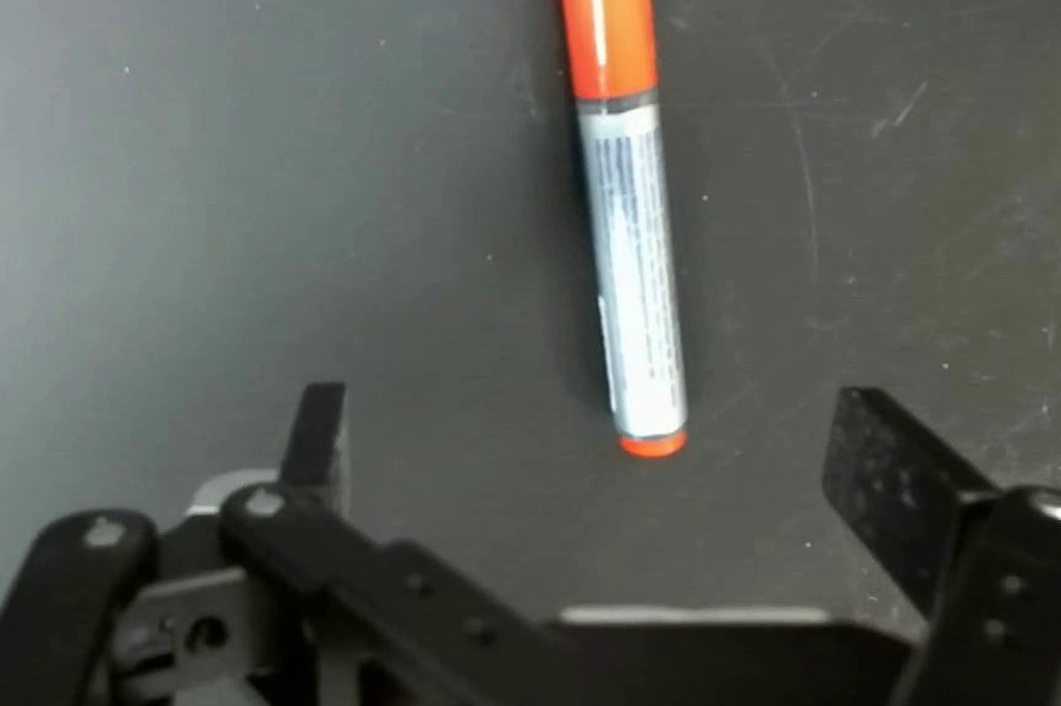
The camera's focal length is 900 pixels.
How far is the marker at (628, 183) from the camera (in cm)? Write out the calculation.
Physical size ≈ 1.7 cm
Edge pixels: (589, 188), (664, 180)
Size in pixels = √((664 − 589)² + (188 − 180)²) = 75 px
Distance from the camera = focal length × physical size / size in pixels = 900 × 1.7 / 75 = 20.4 cm
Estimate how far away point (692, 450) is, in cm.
25.2
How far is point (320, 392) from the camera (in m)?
0.151
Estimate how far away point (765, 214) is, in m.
0.227
